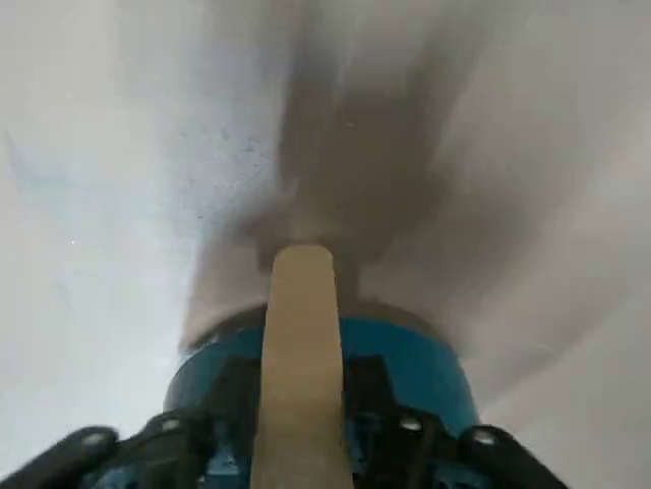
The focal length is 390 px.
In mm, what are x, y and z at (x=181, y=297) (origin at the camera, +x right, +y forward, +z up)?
(-90, 241, -30)

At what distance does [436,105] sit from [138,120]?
12.6 cm

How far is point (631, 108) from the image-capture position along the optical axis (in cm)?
16.9

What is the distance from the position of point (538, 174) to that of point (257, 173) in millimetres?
135

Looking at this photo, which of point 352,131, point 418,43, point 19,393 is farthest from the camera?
point 19,393

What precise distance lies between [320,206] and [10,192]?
14.9 cm

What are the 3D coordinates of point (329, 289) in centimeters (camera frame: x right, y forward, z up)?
(0.0, 16.7, -1.7)

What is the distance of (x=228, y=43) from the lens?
14.7 cm

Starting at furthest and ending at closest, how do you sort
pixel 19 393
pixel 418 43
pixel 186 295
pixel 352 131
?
pixel 19 393 > pixel 186 295 > pixel 352 131 > pixel 418 43

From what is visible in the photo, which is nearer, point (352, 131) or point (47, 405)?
point (352, 131)

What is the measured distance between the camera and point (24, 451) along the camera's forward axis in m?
0.387

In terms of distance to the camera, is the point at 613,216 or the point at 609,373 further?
the point at 609,373

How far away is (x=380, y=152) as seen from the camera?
7.05 inches

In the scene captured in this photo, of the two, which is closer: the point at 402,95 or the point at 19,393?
the point at 402,95

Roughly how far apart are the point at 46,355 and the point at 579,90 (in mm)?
356

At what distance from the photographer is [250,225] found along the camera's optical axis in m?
0.205

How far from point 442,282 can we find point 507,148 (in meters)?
0.091

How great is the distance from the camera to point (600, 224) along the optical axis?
0.697 ft

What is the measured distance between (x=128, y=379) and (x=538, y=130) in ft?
1.048

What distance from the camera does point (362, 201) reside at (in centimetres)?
19.7

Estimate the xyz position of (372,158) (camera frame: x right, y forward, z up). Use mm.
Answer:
(20, 181, 41)

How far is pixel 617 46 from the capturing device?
152 millimetres

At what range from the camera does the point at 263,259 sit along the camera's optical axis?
221mm
